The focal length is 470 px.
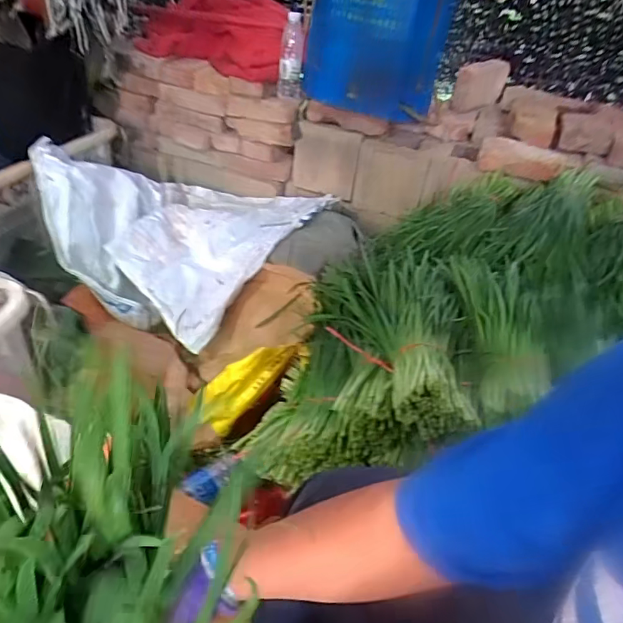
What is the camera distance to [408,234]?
3.549 feet

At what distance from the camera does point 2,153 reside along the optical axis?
119.3 cm

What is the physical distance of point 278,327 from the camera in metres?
1.17

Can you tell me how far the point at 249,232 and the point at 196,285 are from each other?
0.24m

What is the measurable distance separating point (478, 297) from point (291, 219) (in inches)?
26.48

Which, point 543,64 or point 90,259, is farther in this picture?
point 543,64

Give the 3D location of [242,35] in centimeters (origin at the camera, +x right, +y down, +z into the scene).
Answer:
(-23.5, -93.5, 161.1)

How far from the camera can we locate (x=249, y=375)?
93.5 cm

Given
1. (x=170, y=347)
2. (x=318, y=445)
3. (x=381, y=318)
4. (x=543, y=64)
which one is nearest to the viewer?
(x=318, y=445)

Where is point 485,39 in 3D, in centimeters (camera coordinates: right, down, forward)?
(52.9, -83.1, 144.7)

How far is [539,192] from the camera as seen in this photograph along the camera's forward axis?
1146 millimetres

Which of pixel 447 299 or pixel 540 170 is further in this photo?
pixel 540 170

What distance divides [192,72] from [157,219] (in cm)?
57.8

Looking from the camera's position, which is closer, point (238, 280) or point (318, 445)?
point (318, 445)

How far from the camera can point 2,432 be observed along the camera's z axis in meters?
0.66

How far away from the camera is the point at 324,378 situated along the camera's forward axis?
757 mm

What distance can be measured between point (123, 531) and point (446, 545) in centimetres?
21.2

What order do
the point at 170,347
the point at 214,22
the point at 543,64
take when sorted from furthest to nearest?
1. the point at 214,22
2. the point at 543,64
3. the point at 170,347

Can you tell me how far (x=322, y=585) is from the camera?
0.40m

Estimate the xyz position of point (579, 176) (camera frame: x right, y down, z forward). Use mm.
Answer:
(624, -316, 1106)

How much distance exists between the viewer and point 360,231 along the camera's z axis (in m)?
1.31

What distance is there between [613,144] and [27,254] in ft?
4.97

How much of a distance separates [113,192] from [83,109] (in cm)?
49.4
